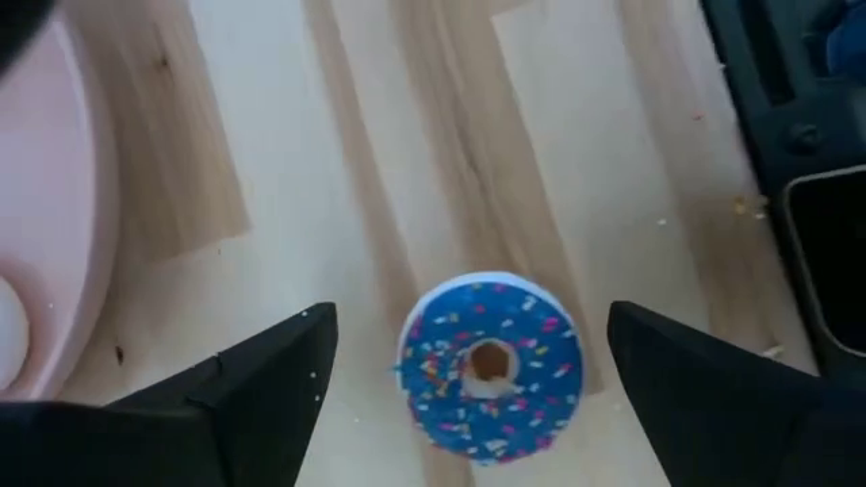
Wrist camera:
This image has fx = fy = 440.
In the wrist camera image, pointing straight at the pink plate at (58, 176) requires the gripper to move up.
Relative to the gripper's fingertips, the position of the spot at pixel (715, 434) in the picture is lower.
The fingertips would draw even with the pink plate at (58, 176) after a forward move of 3.1 cm.
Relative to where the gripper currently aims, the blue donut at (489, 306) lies 0.3 cm to the right and 0.5 cm up.
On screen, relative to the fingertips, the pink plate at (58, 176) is higher.
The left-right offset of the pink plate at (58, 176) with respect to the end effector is 12.2 cm to the left.
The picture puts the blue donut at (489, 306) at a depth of 10.8 cm.
